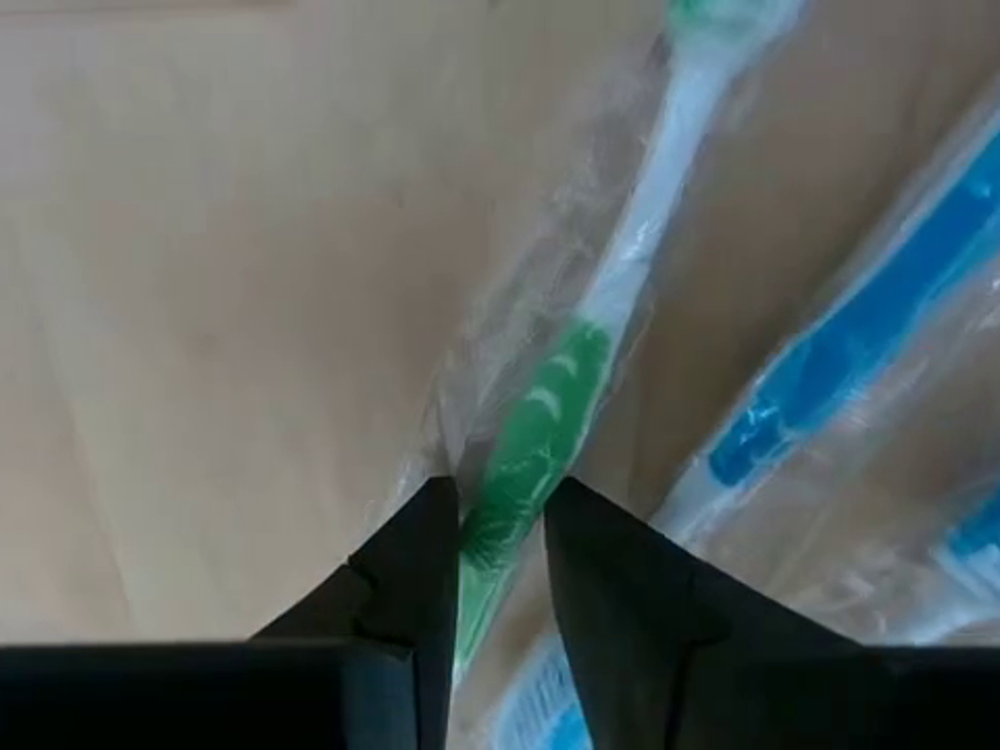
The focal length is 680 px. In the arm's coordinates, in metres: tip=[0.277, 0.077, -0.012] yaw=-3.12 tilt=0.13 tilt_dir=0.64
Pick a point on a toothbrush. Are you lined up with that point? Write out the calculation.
Toothbrush: pixel (726, 30)
Spot straight below the gripper: (499, 498)
Error right in the image ≈ 0.022 m
Error up in the image ≈ 0.067 m
Image right, in the arm's axes = (cos(yaw), sin(yaw)) = (cos(-3.12), sin(-3.12)) = (-1.000, -0.022)
Image up, in the arm's axes = (-sin(yaw), cos(yaw)) = (0.022, -1.000)
Move = error right × image right + error up × image up = 0.022 × (-1.000, -0.022) + 0.067 × (0.022, -1.000) = (-0.021, -0.067) m
Target = tip + move = (0.277, 0.077) + (-0.021, -0.067) = (0.256, 0.010) m
Length of the move = √((-0.021)² + (-0.067)²) = 0.070 m
Lined up (within 0.02 m)? 0.070 ≥ 0.02, so no
